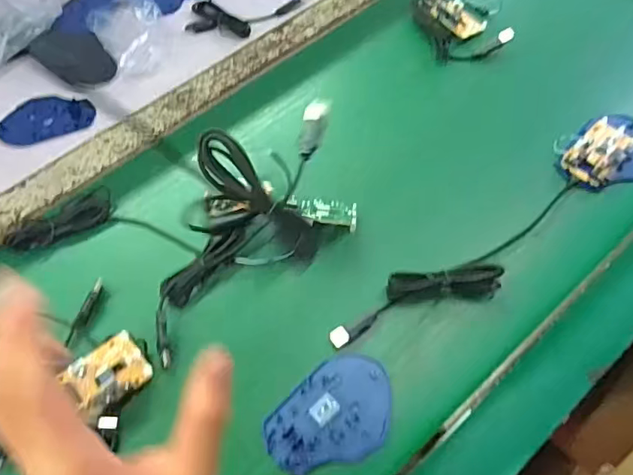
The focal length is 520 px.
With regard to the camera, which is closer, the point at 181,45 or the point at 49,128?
the point at 49,128

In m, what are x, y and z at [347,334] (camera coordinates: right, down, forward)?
(0.026, 0.083, 0.449)

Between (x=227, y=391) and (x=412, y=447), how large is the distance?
0.746ft

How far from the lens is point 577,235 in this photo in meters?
0.51

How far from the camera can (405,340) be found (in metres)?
0.45

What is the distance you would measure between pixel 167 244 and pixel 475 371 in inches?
11.94

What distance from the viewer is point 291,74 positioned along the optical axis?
63.0 centimetres

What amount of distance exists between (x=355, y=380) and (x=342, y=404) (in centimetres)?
2.2

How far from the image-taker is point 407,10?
0.67 m

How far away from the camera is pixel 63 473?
0.676 ft

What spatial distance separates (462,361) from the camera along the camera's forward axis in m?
0.45

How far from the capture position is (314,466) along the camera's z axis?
40.5 cm

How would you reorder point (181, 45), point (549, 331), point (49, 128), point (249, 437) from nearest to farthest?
point (249, 437), point (549, 331), point (49, 128), point (181, 45)

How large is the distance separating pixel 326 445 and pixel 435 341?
0.13m

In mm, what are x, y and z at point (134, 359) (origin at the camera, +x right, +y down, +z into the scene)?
(-152, 102, 422)

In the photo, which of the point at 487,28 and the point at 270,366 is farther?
the point at 487,28

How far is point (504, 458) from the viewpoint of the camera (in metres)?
0.41

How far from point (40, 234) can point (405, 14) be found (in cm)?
50.2

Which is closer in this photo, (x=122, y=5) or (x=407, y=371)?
(x=407, y=371)

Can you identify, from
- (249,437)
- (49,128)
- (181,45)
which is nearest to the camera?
(249,437)

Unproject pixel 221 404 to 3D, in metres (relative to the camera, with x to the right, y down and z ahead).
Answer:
(-0.045, 0.079, 0.242)

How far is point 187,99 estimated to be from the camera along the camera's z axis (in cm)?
59.8

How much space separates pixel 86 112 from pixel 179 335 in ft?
1.01
